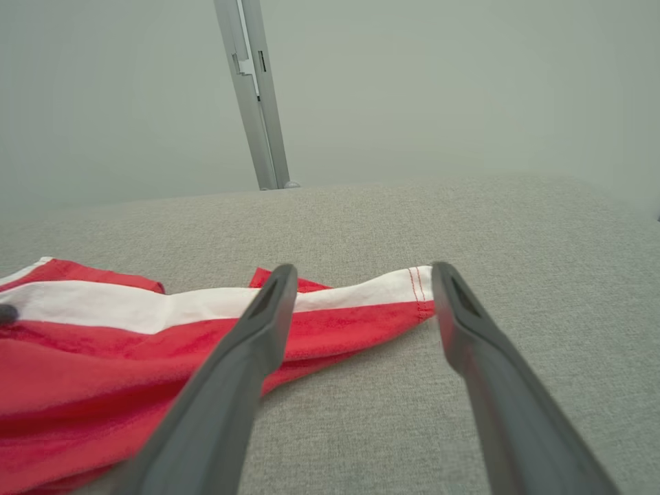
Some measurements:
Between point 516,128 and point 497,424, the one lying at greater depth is point 516,128.
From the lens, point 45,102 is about six hundred sixty-three millimetres away.
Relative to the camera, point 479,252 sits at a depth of two hundred eighty-eight millimetres.
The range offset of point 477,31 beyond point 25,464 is four hundred twenty-six millimetres.
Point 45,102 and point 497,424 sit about eight hundred ninety-one millimetres from each other.
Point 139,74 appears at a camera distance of six hundred thirty-six millimetres.
